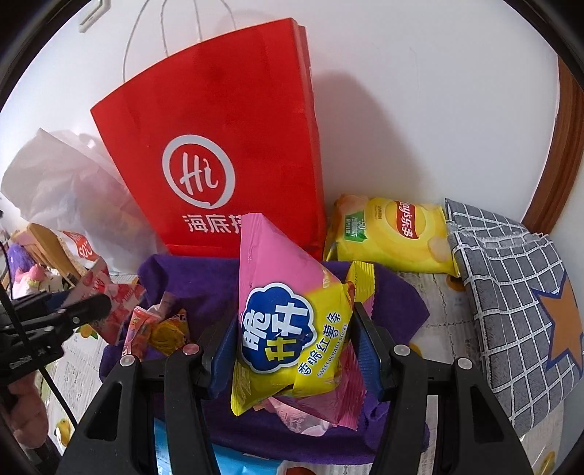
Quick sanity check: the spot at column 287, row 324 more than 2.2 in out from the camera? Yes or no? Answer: yes
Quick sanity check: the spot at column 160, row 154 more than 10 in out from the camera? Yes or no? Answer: no
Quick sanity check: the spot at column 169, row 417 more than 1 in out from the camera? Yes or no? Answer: yes
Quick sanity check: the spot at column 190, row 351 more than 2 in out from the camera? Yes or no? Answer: yes
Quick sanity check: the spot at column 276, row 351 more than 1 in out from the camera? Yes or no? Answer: yes
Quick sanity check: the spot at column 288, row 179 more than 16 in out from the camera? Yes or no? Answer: no
